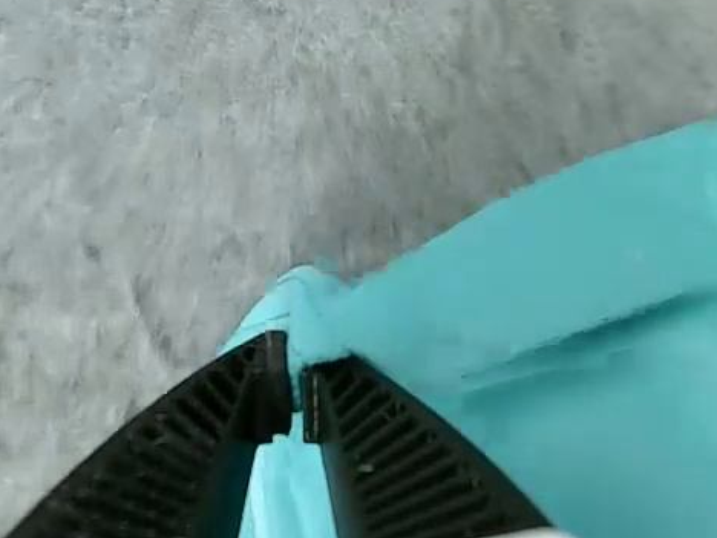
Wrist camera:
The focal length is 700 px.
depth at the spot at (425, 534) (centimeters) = 8.5
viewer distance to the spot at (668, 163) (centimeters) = 17.4
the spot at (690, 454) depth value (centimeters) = 17.2
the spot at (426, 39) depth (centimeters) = 18.7
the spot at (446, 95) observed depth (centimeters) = 18.7
